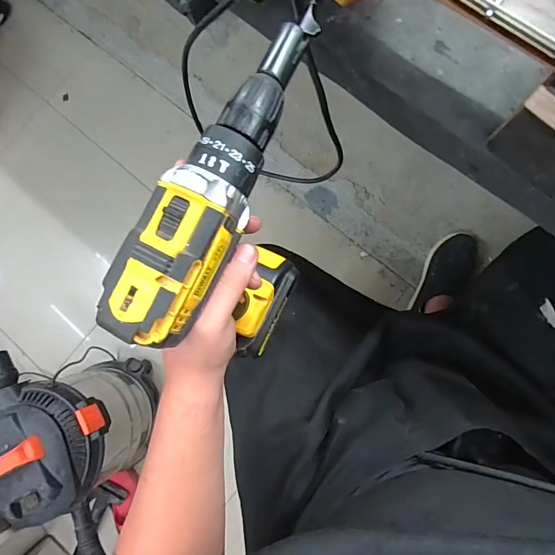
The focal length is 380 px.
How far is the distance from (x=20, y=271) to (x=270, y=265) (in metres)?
1.275

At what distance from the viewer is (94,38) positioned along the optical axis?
1.173 meters

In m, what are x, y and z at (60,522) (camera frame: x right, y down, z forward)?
(-0.609, 0.687, 1.062)

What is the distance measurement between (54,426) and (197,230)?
674 mm

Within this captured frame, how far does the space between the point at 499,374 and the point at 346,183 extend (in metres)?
0.711

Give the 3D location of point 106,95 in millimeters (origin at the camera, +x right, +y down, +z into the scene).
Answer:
(-524, -557, 1161)

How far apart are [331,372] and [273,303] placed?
12.5cm

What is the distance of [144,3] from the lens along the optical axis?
1141 mm

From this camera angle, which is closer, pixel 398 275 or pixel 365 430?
pixel 365 430

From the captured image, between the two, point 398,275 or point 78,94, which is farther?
point 78,94

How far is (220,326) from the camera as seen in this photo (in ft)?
0.897

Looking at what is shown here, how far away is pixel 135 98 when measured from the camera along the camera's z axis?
114.6 cm

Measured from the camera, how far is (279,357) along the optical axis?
1.523 feet

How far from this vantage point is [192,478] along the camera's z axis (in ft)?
1.030

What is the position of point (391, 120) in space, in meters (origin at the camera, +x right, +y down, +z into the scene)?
(0.107, -0.148, 0.357)

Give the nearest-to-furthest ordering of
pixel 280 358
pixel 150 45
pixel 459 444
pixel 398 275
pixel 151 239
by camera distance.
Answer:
pixel 151 239
pixel 459 444
pixel 280 358
pixel 398 275
pixel 150 45

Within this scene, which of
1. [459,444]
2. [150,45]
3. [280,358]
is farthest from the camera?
[150,45]

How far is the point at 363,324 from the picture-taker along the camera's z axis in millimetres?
558

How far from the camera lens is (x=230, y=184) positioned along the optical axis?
236 mm

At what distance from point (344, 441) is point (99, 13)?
1402 millimetres

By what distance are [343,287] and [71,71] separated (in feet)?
3.741

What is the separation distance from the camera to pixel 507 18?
21.8 centimetres

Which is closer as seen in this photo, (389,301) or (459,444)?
(459,444)
